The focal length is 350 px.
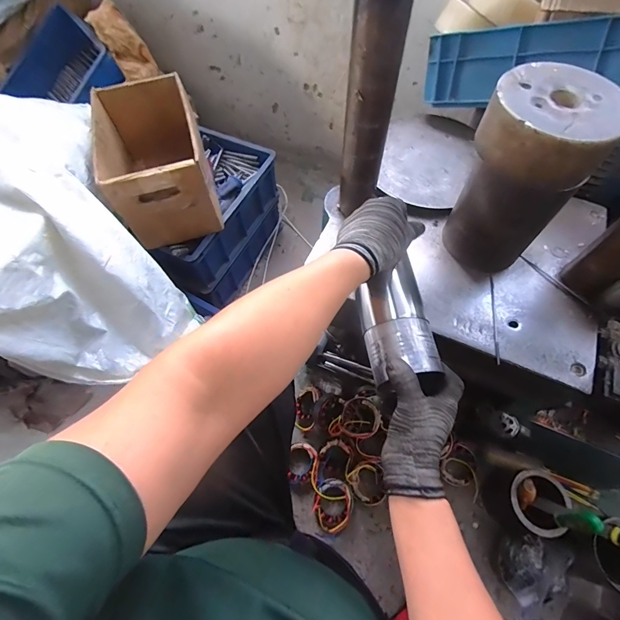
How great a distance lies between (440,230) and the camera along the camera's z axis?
61.7 cm

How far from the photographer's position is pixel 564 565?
67.3 centimetres

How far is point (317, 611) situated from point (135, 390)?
296mm

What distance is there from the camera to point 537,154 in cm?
37.7

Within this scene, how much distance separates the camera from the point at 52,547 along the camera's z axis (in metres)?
0.189

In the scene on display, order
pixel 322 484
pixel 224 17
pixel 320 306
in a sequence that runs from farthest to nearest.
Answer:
pixel 224 17 > pixel 322 484 > pixel 320 306

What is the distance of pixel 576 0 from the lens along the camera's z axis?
0.527m

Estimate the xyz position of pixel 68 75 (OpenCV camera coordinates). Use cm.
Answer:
(-79.7, -78.1, 114.0)

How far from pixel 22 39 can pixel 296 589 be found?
152.4 centimetres

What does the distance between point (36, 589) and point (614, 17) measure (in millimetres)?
901

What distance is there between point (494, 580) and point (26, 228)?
1.109 meters

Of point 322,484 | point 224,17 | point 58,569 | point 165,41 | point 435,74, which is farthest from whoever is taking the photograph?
point 165,41

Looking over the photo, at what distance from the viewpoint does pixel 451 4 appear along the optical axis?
0.711 m

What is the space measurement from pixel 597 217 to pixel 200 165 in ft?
2.460

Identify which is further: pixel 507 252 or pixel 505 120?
pixel 507 252

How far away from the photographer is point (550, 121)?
36.5 centimetres

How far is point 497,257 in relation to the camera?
552 millimetres

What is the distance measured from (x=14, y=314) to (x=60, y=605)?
18.69 inches

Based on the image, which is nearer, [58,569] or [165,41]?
[58,569]

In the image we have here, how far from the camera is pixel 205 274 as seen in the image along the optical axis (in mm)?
872

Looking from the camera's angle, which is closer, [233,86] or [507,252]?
[507,252]

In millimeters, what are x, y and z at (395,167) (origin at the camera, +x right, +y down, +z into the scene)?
(164, -276, 656)

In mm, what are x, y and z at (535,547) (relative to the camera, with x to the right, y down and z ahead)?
(458, 479, 721)
